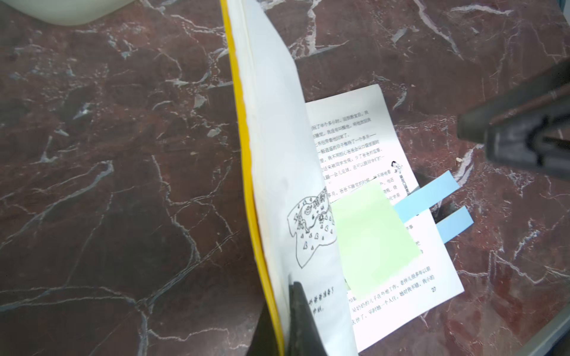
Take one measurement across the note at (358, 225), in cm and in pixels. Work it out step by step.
Actual size ≈ 8.1 cm
Edges: (342, 197), (389, 277)
Size in pixels = √((389 − 342)² + (277 − 197)²) = 93 px
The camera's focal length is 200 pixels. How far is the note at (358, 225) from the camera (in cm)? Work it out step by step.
Depth = focal length × actual size / size in pixels = 200 × 8.1 / 93 = 17.4 cm
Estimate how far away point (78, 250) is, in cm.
15.2
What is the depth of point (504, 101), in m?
0.113
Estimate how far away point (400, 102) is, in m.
0.238
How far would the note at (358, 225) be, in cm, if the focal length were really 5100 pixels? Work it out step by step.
Depth = focal length × actual size / size in pixels = 5100 × 8.1 / 93 = 444.2 cm
